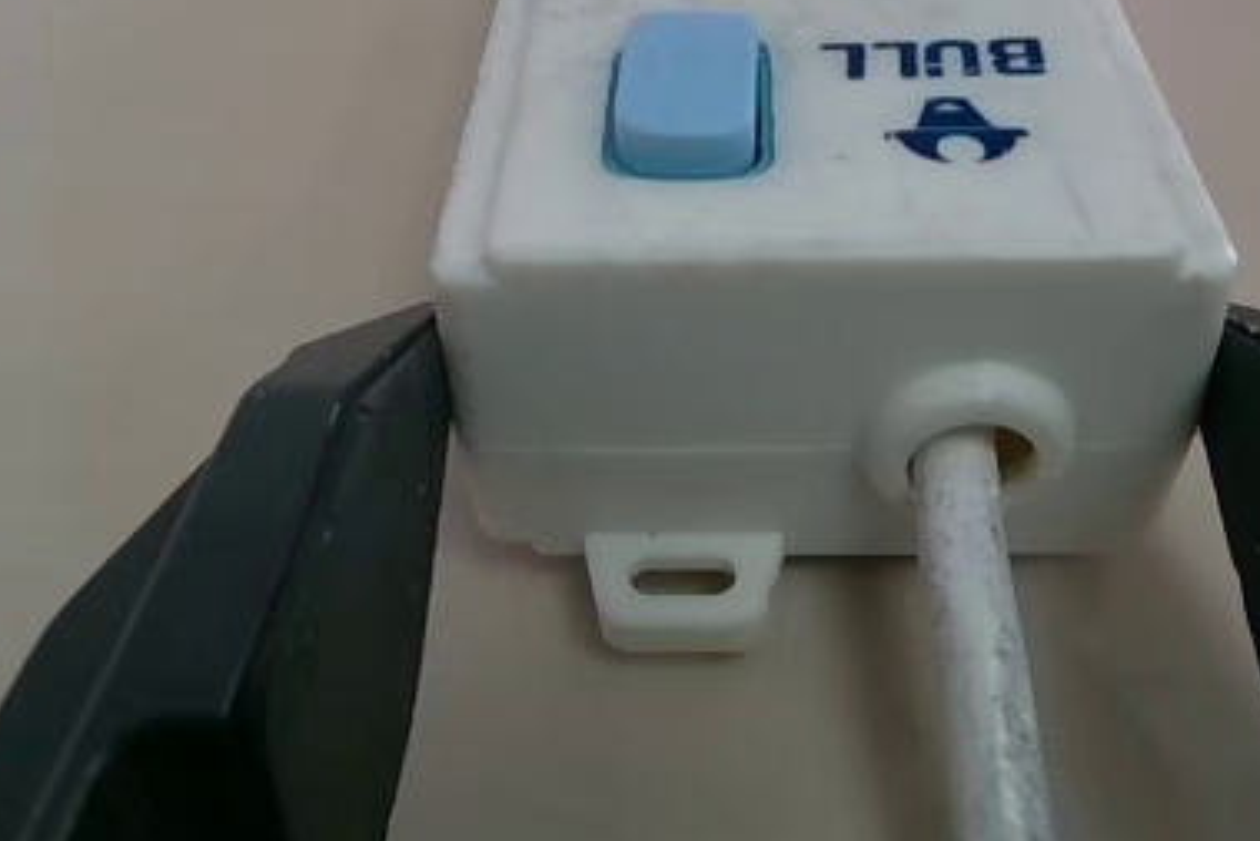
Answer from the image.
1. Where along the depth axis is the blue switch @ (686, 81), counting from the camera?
10 cm
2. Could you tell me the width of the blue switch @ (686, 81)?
1 cm
